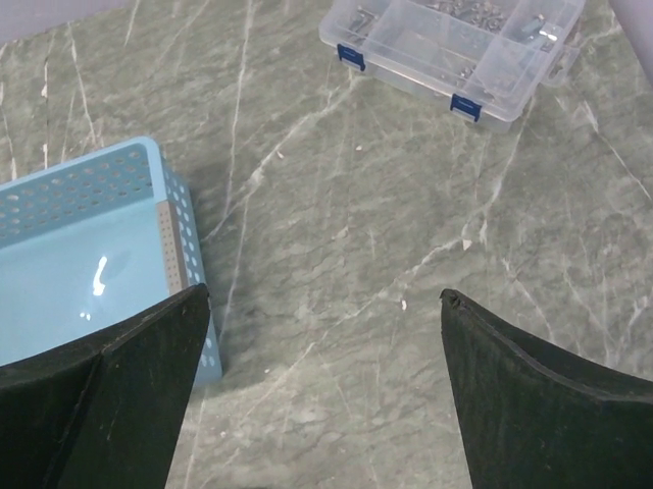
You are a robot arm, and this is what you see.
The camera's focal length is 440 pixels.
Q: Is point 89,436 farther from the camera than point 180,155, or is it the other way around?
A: point 180,155
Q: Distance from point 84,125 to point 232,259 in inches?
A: 9.6 in
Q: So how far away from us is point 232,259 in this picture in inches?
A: 16.3 in
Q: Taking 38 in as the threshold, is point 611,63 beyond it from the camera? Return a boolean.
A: false
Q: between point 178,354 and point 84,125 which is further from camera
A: point 84,125
